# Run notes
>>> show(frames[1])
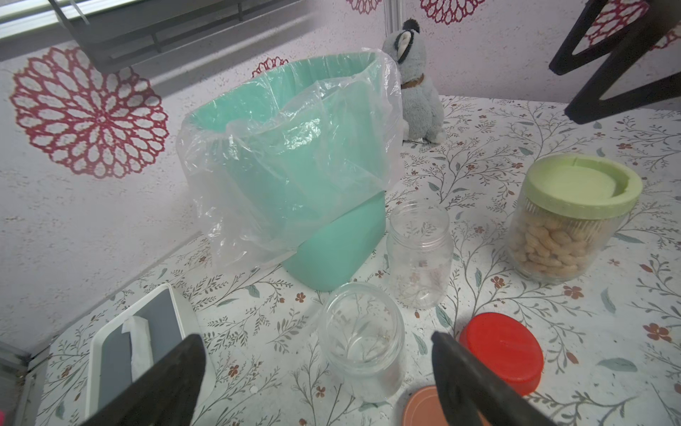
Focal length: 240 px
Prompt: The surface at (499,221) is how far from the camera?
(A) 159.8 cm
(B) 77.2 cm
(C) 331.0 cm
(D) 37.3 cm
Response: D

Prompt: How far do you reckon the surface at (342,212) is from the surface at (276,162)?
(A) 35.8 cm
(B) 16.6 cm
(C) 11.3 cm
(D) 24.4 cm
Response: C

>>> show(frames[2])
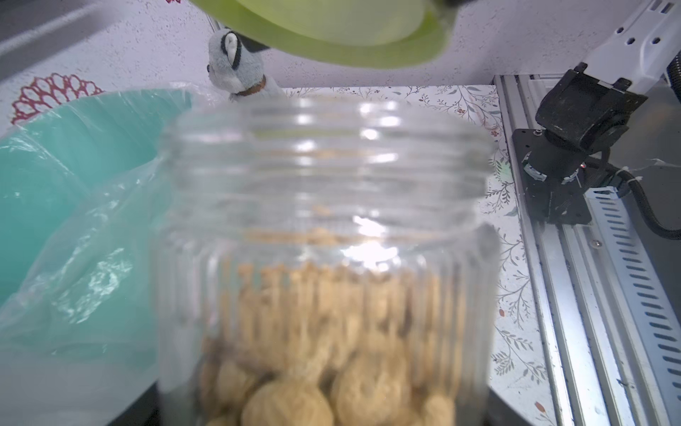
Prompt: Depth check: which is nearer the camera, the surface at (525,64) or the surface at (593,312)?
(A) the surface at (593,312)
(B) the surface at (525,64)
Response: A

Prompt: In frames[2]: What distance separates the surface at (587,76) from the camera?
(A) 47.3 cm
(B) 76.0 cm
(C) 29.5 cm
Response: C

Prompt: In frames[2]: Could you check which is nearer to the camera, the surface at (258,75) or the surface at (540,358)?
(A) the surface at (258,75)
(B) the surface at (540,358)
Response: B

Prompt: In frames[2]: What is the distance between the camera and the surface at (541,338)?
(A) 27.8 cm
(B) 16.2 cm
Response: A

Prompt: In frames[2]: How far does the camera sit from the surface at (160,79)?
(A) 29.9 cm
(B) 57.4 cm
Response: B

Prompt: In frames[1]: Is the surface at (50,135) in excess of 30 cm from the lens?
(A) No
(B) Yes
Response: B

